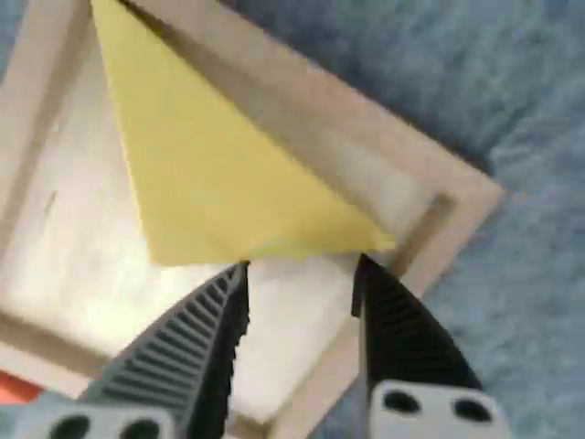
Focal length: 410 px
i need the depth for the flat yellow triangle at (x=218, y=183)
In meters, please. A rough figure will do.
Approximately 0.11 m
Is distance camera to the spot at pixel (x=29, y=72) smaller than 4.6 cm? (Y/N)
N
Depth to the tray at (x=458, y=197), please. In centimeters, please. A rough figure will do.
Approximately 11 cm
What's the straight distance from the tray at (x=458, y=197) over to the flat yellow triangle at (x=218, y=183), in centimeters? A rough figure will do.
Approximately 6 cm
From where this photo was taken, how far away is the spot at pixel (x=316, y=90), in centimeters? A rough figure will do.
Approximately 10 cm
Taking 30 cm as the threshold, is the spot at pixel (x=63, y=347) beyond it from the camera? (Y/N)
N
